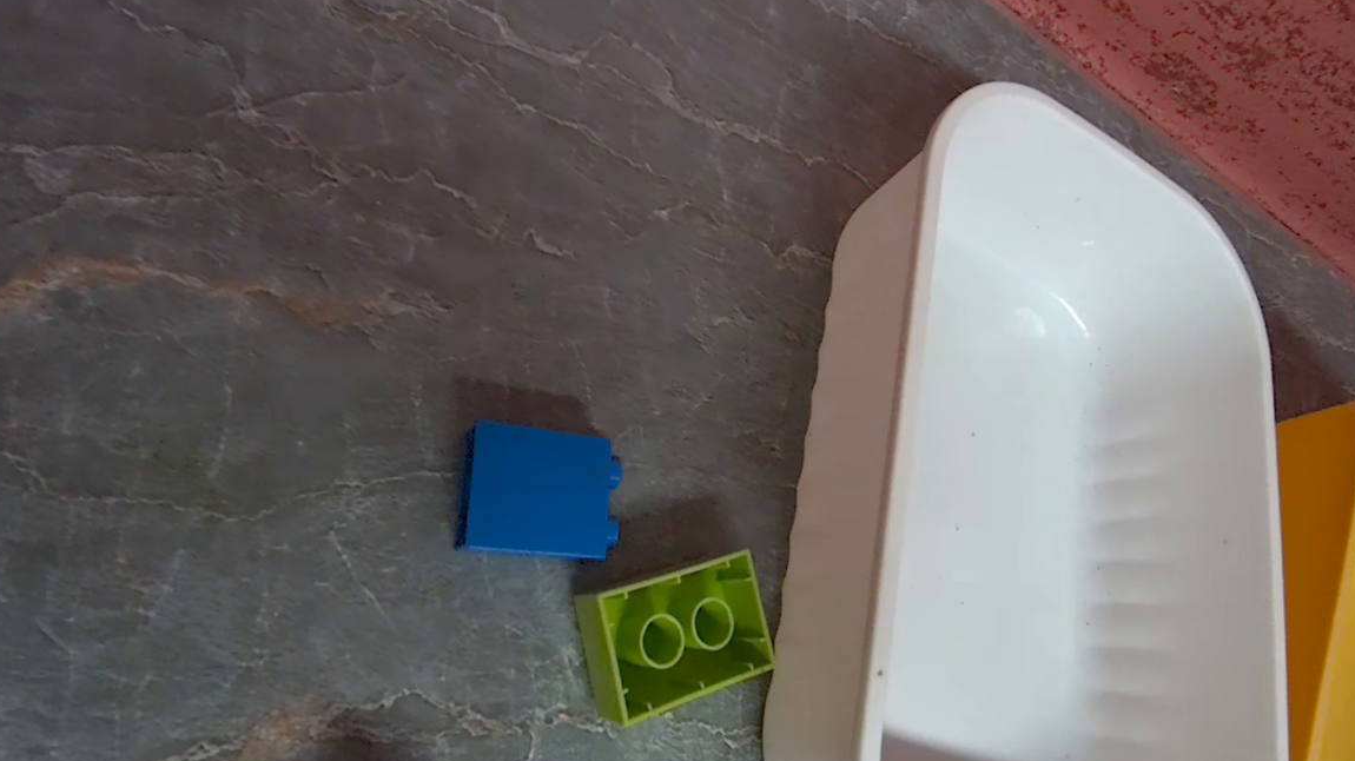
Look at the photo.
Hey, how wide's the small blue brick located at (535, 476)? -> 0.039 meters
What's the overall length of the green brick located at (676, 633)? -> 0.052 meters
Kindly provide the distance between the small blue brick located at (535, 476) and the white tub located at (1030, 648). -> 0.199 meters
